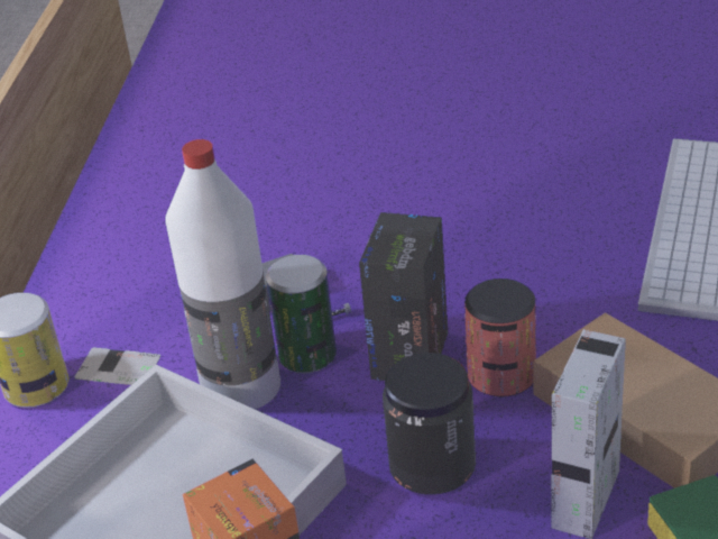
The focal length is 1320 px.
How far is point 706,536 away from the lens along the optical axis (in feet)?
3.930

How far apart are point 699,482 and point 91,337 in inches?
28.29

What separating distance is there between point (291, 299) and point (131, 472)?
9.62 inches

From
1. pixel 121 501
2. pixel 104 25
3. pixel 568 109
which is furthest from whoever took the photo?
pixel 104 25

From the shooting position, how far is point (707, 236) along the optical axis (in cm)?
159.4

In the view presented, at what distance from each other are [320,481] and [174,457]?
7.15 inches

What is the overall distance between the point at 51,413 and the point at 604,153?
808mm

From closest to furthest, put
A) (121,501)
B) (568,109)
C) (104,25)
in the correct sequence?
(121,501), (568,109), (104,25)

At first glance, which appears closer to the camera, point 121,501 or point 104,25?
point 121,501

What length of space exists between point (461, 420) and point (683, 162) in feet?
2.053

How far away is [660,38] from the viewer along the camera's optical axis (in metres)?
2.024

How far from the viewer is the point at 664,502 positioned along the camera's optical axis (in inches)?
48.58

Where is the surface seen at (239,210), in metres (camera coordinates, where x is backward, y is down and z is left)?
(-1.308, -0.058, 0.118)

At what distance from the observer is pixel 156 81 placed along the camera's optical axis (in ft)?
6.723

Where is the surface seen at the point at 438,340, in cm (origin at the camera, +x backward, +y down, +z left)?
(-145.7, 7.8, -8.7)

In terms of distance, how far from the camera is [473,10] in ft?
7.058

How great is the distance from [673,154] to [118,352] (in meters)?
0.764

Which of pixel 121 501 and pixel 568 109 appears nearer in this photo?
pixel 121 501

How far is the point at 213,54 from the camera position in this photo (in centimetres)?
210.5

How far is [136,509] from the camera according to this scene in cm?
133.1

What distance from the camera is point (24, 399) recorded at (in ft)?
4.783

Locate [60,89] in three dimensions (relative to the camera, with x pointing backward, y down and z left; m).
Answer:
(-2.039, -0.277, 0.460)
